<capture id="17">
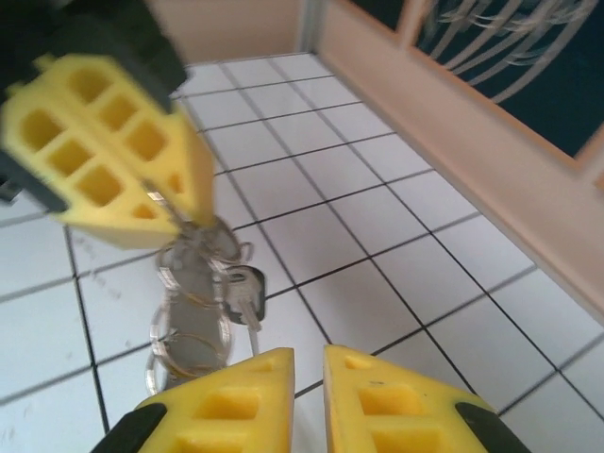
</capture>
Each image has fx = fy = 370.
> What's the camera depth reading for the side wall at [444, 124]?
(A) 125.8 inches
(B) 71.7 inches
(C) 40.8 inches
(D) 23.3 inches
D
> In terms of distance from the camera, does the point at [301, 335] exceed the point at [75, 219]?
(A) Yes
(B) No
A
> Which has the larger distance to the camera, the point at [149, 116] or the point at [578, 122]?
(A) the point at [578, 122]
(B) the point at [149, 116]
A
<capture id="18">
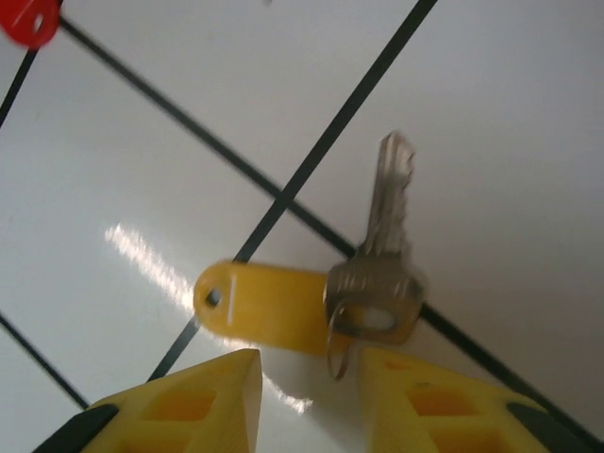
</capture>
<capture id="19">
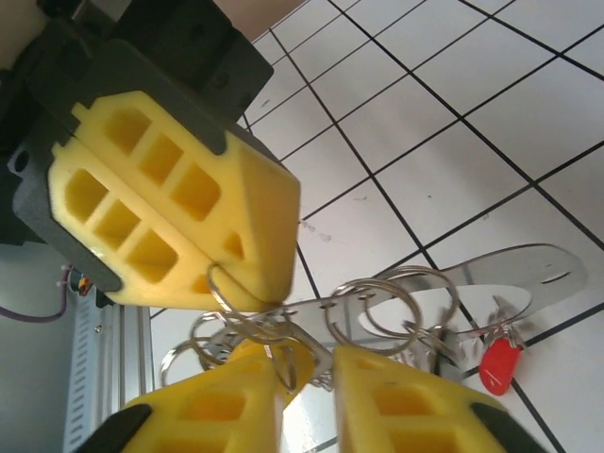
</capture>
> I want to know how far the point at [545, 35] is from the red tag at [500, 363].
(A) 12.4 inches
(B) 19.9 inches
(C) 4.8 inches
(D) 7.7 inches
A
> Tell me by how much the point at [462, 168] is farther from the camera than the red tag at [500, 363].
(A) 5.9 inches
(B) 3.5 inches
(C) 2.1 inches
B
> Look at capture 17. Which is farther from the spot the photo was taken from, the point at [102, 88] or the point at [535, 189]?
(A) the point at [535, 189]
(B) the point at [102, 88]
A
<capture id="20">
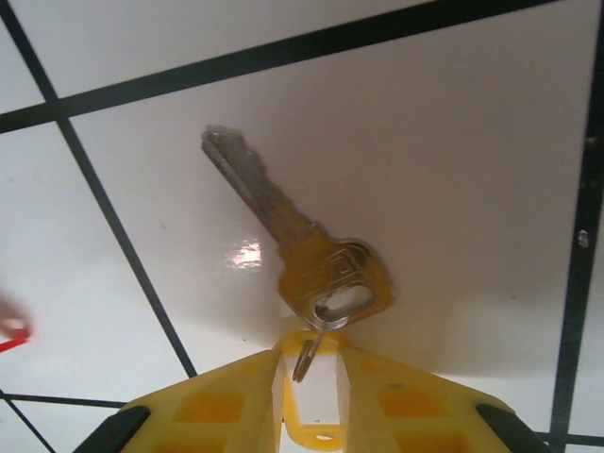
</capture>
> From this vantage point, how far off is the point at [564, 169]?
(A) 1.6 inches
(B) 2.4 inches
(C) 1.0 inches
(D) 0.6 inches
B
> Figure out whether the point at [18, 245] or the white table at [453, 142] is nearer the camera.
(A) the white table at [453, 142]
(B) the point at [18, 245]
A
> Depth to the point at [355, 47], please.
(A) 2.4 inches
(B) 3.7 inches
A
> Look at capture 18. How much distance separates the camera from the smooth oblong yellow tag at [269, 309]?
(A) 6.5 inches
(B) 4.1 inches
B
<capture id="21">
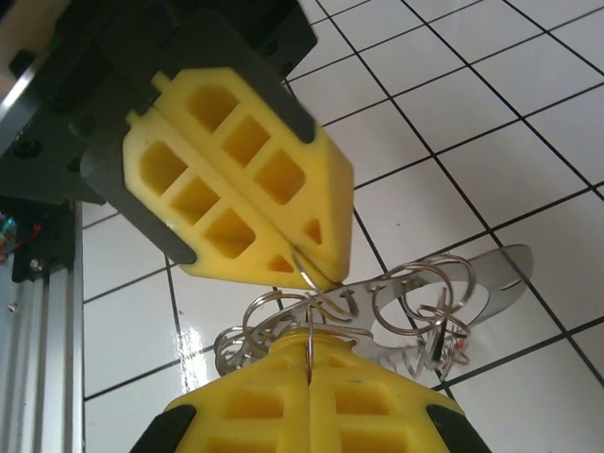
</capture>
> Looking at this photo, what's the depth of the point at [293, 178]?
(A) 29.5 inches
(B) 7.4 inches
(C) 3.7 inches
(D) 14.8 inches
C
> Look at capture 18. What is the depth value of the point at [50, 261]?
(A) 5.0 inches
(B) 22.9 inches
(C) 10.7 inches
A
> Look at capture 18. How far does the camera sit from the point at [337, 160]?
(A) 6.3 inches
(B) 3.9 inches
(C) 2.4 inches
B
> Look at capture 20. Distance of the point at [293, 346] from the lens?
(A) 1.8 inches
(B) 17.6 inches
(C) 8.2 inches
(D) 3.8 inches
D
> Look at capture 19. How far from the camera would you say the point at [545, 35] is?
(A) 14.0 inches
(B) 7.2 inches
A
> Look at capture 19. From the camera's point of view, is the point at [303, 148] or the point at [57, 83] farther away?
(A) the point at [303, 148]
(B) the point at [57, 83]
A
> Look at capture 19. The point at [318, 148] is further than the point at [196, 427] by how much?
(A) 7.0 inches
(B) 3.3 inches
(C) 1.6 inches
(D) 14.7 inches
D
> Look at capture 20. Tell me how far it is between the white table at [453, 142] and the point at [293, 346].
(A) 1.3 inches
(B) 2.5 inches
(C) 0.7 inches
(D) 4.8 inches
B
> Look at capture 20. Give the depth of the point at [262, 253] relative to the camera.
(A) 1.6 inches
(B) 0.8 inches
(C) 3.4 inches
C
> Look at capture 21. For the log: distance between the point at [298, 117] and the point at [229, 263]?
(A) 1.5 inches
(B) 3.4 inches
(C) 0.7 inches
A
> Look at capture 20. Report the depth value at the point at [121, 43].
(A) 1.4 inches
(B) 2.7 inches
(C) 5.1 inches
B
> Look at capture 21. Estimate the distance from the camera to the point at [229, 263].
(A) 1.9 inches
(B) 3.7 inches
B
